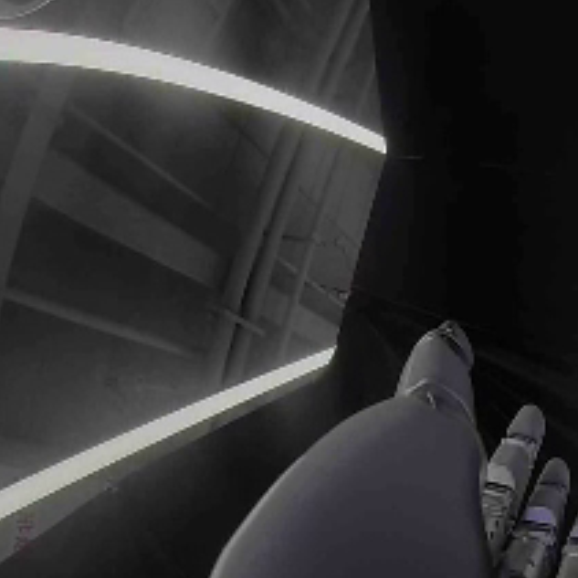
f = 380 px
Compute the depth of the spot at (256, 299) in camera coordinates.
A: 3.98 meters
B: 2.45 meters
Answer: B: 2.45 meters
Which of the spot at (313, 15) or the spot at (417, 245) is the shorter distance from the camera?
A: the spot at (313, 15)
B: the spot at (417, 245)
Answer: B: the spot at (417, 245)
Could you estimate how far the spot at (308, 1) is from the camera?
A: 1.72 meters
B: 1.18 meters
C: 2.50 meters
D: 3.63 meters
Answer: C: 2.50 meters
